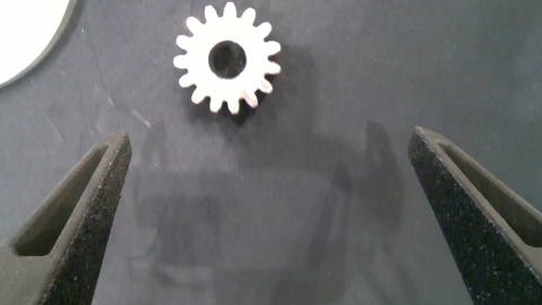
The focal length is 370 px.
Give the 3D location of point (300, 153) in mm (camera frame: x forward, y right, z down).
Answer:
(178, 13, 0)

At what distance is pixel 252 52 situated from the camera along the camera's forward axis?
14.5cm

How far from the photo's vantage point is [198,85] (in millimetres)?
147

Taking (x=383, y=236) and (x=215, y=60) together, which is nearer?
(x=215, y=60)

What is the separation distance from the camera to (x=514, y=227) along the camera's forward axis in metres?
0.095

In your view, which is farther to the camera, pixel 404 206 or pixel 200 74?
pixel 404 206

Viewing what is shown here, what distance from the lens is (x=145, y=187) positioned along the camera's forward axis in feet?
0.586

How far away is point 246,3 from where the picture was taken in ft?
0.532

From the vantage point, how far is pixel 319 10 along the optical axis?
164mm

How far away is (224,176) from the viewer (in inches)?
7.06

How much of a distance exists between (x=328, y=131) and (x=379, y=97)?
0.027 m

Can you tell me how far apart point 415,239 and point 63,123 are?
0.182 m

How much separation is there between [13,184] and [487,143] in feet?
0.759

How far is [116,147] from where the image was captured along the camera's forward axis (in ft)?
0.357

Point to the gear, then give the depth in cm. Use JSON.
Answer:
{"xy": [228, 59], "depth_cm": 15.9}

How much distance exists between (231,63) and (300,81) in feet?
0.107

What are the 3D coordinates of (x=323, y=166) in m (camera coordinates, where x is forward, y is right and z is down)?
(0.180, 0.025, 0.007)

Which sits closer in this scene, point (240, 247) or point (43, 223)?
point (43, 223)
